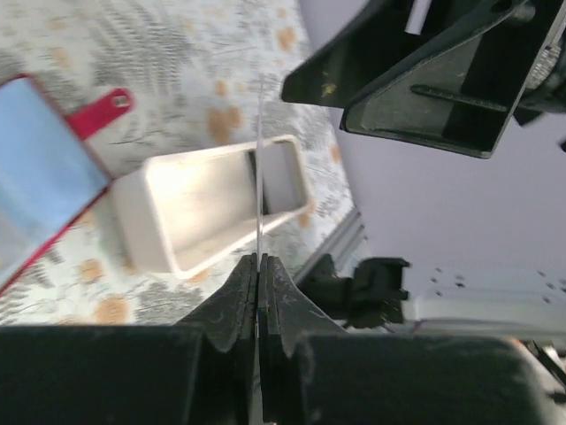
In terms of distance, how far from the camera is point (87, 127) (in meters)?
0.308

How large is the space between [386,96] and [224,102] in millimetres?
351

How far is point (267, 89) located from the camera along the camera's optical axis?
579 millimetres

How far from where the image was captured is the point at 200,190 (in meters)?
0.412

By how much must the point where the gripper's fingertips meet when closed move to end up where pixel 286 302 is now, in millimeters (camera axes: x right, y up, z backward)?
(10, -2, 55)

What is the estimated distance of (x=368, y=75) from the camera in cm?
23.0

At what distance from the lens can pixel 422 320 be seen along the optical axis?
0.481 metres

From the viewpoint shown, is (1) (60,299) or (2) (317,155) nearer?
(1) (60,299)

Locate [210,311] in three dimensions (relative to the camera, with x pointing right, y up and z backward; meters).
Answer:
(-0.017, -0.023, -0.087)

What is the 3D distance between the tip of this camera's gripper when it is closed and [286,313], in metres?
0.064

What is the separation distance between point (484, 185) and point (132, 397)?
2.607ft

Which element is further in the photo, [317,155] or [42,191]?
[317,155]

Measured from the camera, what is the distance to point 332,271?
0.660 metres

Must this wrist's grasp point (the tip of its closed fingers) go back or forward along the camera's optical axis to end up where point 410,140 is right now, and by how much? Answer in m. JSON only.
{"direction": "forward", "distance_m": 0.028}

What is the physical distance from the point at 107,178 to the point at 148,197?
0.056 meters

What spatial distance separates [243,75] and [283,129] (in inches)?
4.36

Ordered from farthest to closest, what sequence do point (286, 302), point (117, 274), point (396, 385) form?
point (117, 274), point (286, 302), point (396, 385)

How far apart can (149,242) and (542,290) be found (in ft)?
1.384

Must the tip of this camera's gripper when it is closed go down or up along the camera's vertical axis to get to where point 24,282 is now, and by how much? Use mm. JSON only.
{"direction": "down", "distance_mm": 28}

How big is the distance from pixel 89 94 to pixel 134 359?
0.344 meters

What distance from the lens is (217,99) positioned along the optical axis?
1.547 feet

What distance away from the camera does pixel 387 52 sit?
0.228m

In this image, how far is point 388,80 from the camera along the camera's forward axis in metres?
0.163

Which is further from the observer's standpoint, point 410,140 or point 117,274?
point 117,274

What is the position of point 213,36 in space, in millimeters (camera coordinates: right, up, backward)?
(-90, 225, -485)

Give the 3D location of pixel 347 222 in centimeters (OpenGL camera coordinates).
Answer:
(12.8, -2.1, -77.4)

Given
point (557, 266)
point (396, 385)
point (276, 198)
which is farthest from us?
point (557, 266)
